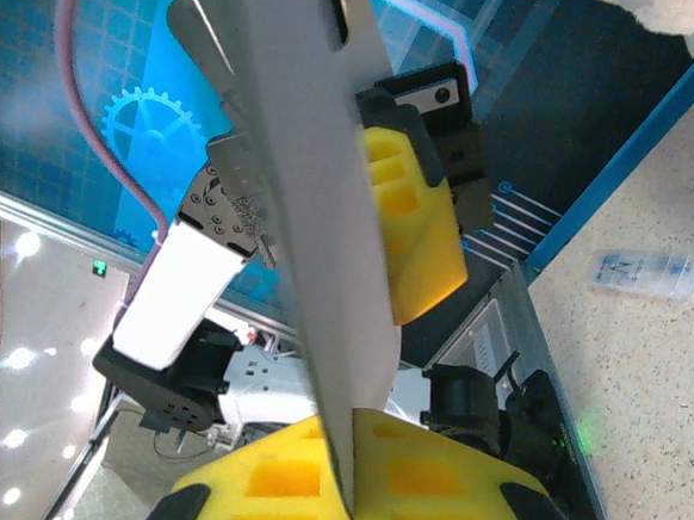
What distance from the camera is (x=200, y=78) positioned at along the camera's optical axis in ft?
1.99

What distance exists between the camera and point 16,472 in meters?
3.76

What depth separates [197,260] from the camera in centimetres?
33.3

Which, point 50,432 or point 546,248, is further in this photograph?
point 50,432

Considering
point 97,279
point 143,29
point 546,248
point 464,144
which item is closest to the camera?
point 464,144

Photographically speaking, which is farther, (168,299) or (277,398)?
(277,398)

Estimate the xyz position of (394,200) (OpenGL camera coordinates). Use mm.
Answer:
(13, 17, -132)

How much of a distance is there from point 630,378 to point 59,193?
31.88 inches

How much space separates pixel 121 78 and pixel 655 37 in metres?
0.66

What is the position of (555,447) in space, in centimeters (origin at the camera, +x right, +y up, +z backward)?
(20.3, -18.3, -45.2)

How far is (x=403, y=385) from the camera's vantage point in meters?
0.44

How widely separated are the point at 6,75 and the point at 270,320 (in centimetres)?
51.3

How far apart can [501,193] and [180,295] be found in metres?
0.47

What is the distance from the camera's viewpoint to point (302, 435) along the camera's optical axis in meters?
0.08

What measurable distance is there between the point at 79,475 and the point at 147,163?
3683 millimetres

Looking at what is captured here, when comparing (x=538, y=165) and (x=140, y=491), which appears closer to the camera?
(x=538, y=165)

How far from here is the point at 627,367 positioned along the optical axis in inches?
16.98

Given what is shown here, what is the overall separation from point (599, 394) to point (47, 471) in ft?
14.93

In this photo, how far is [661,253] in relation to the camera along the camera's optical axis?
0.43 metres

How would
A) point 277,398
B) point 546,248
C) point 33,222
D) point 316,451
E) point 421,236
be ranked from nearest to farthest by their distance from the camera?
point 316,451, point 421,236, point 277,398, point 546,248, point 33,222

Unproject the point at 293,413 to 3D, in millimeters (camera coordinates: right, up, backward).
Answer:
(-48, -139, -423)

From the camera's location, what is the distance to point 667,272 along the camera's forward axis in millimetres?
417

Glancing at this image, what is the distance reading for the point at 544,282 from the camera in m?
0.62
